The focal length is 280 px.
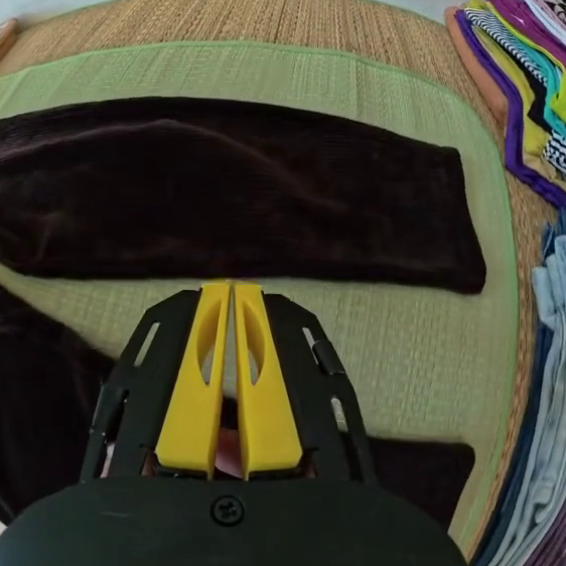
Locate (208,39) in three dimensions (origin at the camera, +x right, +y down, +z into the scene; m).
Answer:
(-0.102, -0.420, 0.370)

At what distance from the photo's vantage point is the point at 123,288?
25.8 cm

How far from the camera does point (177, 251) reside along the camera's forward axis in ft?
0.88

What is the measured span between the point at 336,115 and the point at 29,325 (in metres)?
0.44

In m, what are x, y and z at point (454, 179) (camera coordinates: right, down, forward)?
(0.219, -0.126, 0.314)

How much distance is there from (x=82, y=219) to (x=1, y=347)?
183 millimetres

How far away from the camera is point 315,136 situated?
31.2 cm

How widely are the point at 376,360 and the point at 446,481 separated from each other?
0.16 meters

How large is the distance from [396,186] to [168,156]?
25.9cm

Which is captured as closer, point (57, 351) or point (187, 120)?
point (57, 351)

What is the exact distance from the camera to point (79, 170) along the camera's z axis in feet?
0.94

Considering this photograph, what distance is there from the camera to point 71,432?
7.92 inches

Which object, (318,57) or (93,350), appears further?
(318,57)

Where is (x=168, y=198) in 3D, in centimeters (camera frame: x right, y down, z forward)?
(-11.9, -9.2, 27.7)

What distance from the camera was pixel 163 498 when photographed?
0.04 metres

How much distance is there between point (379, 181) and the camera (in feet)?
0.99

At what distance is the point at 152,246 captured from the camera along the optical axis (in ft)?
0.87

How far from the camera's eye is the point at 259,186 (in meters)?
0.29

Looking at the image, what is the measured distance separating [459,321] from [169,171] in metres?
0.35

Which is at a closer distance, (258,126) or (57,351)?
(57,351)

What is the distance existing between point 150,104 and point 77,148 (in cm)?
12.0
